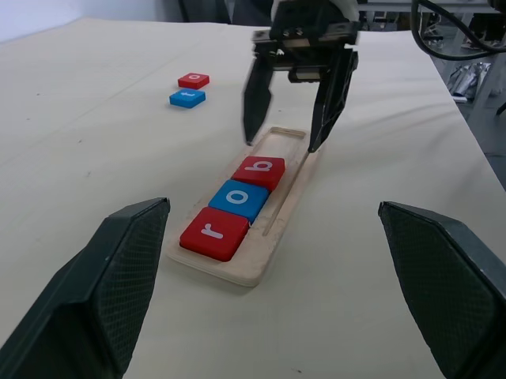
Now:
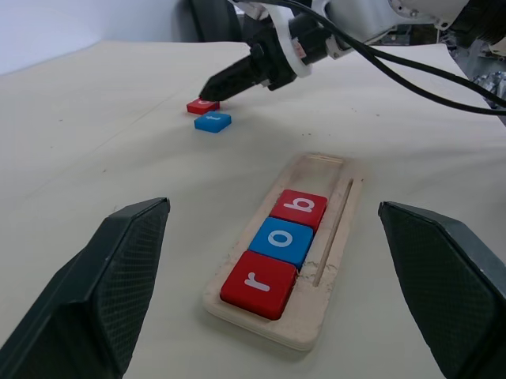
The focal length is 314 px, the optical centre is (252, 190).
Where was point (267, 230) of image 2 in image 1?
[226, 190]
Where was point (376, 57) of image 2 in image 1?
moved
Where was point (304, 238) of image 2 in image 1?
[259, 196]
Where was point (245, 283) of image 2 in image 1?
[201, 232]
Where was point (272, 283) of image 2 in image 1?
[225, 232]
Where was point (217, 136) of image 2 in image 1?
[191, 111]
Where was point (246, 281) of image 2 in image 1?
[202, 230]
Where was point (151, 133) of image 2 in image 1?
[128, 107]
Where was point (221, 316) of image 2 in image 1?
[179, 259]
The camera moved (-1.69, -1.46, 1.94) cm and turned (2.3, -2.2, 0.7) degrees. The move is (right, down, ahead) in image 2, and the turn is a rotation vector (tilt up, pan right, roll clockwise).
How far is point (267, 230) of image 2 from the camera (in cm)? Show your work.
In image 1: (226, 190)
Lens distortion: small
Corrected for the turn = (226, 190) rotated by (-2.3, 2.2, -0.7) degrees = (238, 203)
Parallax in x = 238 − 267 = -29 px
Pixels from centre = 238 − 252 = -14 px
Depth = (focal length × move right − pixels from centre × move ahead) ÷ parallax = (314 × (-1.69) − (-14) × 1.94) ÷ (-29) = (-530.66 − (-27.16)) ÷ (-29) = -503.5 ÷ (-29) = 17.4 cm
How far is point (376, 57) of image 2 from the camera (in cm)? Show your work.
In image 1: it moved, so can't triangulate
Estimated depth ≈ 25.6 cm
